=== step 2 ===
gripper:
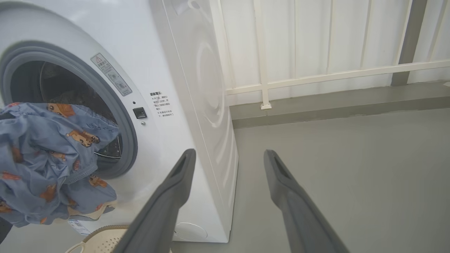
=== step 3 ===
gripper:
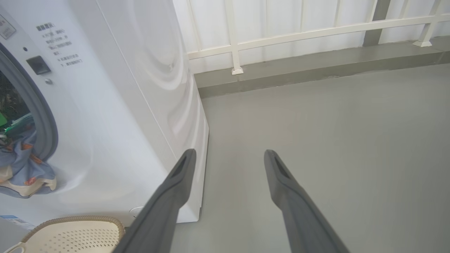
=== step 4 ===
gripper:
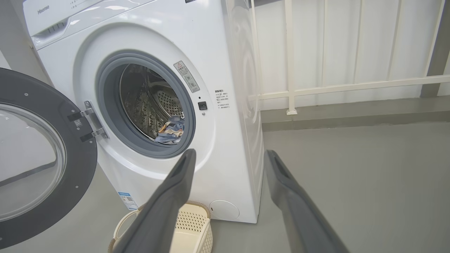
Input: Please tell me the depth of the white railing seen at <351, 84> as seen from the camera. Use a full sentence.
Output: The white railing seen at <351, 84> lies at roughly 1030mm from the camera.
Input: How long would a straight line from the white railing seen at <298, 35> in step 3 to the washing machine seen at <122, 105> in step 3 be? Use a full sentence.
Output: The distance separating the white railing seen at <298, 35> in step 3 and the washing machine seen at <122, 105> in step 3 is roughly 985mm.
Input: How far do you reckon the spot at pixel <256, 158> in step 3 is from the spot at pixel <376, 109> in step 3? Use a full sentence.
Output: As the crow flies, the spot at pixel <256, 158> in step 3 to the spot at pixel <376, 109> in step 3 is 517mm.
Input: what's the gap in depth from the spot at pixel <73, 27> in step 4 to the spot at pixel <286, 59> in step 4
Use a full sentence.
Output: The front-to-back separation from the spot at pixel <73, 27> in step 4 back to the spot at pixel <286, 59> in step 4 is 662mm.
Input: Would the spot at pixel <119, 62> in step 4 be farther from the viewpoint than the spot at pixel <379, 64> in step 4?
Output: nope
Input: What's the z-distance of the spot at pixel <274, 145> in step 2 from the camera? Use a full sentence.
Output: The spot at pixel <274, 145> in step 2 has a depth from the camera of 865mm.
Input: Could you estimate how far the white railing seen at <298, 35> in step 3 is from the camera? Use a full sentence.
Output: The depth of the white railing seen at <298, 35> in step 3 is 911mm.
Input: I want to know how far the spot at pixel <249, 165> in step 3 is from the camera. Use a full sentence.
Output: The camera sees the spot at pixel <249, 165> in step 3 at a depth of 556mm.
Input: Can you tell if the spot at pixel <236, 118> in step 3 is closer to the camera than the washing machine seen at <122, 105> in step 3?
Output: nope
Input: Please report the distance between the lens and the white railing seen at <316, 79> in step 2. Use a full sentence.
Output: The estimated depth of the white railing seen at <316, 79> in step 2 from the camera is 1005mm.
